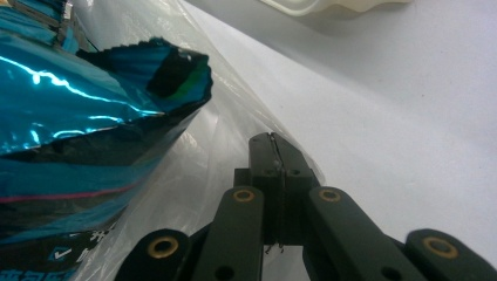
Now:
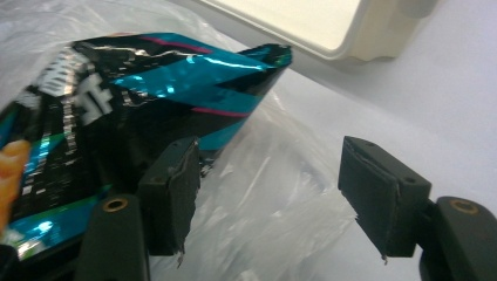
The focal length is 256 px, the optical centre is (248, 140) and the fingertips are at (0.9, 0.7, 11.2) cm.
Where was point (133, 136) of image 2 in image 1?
out of view
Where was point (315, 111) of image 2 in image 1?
[279, 104]
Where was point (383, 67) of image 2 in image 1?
[389, 20]
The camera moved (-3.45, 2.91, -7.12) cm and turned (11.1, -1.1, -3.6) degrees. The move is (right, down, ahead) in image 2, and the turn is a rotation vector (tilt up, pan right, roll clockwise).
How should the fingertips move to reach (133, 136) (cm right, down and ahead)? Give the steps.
Same point in image 1: out of view, so can't triangulate
Depth by eye ~ 13.2 cm
Right of the camera = (x - centre x) * depth / focal length = (133 - 248) * 13.2 / 256 = -5.9 cm
Down from the camera = (y - centre y) * depth / focal length = (136 - 140) * 13.2 / 256 = -0.2 cm
From the fingertips = (right, down, depth) - fingertips = (-5.9, -0.2, 13.2) - (0.9, 0.7, 11.2) = (-6.8, -0.9, 2.0) cm
Would closing now pinch that exact spot? no
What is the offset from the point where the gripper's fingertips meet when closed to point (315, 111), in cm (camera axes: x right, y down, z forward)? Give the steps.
Same point in image 1: (279, 104)
Lens distortion: small
Corrected for the turn = (279, 104) rotated by (-11.1, 1.1, 3.6) degrees = (284, 156)
Parallax in y = 156 - 111 = 45 px
Pixels from centre = 156 - 140 = 16 px
Depth = (focal length * move down - pixels from centre * move ahead) / parallax = (256 * 2.91 - 16 * (-7.12)) / 45 = (744.96 - (-113.92)) / 45 = 858.88 / 45 = 19.1 cm
Right of the camera = (x - centre x) * depth / focal length = (315 - 248) * 19.1 / 256 = 5.0 cm
Down from the camera = (y - centre y) * depth / focal length = (111 - 140) * 19.1 / 256 = -2.2 cm
From the fingertips = (right, down, depth) - fingertips = (5.0, -2.2, 19.1) - (0.9, 0.7, 11.2) = (4.1, -2.9, 7.9) cm
Would closing now pinch that exact spot? no
